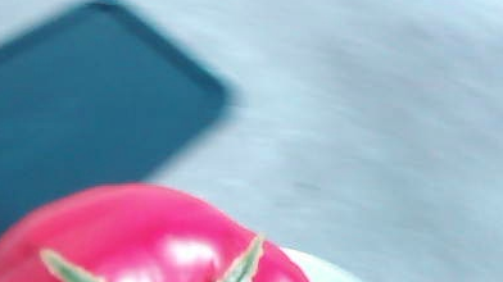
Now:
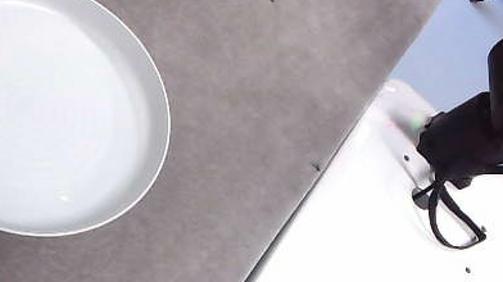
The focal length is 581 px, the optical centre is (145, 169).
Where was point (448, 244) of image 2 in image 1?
out of view
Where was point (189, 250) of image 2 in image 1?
out of view
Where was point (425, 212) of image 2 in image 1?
out of view
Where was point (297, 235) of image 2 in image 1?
out of view
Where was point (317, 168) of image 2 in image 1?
out of view
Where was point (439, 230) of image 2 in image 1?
out of view
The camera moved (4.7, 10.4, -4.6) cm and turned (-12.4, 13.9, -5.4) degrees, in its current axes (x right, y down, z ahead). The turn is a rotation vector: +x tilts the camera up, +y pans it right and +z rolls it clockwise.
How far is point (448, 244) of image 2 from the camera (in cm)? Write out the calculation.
Same point in image 1: out of view, so can't triangulate
Estimated depth ≈ 49.6 cm
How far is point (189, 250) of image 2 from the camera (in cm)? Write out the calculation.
Same point in image 1: out of view, so can't triangulate
Estimated depth ≈ 39.6 cm
